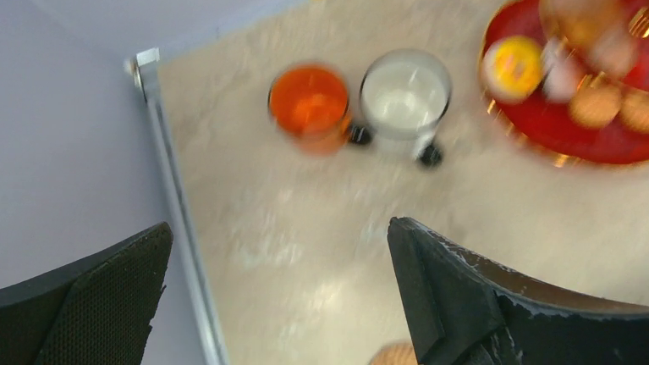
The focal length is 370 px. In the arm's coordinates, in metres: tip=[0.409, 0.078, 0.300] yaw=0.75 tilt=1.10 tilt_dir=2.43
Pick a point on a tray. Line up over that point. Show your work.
Tray: at (540, 124)
Spot straight below the gripper: (348, 248)
Offset right in the image ≈ 0.225 m
Offset up in the image ≈ 0.137 m
Image right, in the arm's axes = (cos(yaw), sin(yaw)) = (cos(0.75), sin(0.75)) = (0.732, 0.682)
Image up, in the arm's axes = (-sin(yaw), cos(yaw)) = (-0.682, 0.732)
Move = offset right · image right + offset up · image up = 0.225 · (0.732, 0.682) + 0.137 · (-0.682, 0.732) = (0.071, 0.254) m
Target = tip + move = (0.409, 0.078) + (0.071, 0.254) = (0.480, 0.332) m
Length of the move = √(0.071² + 0.254²) = 0.264 m
Lined up to begin with (within 0.02 m)? 0.264 ≥ 0.02, so no
